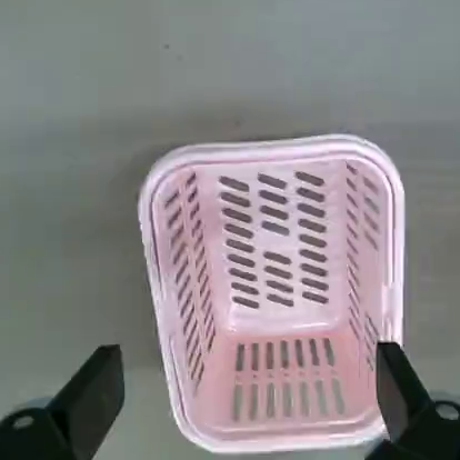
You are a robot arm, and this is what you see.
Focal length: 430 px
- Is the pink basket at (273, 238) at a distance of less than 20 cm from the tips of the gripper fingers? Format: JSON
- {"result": false}
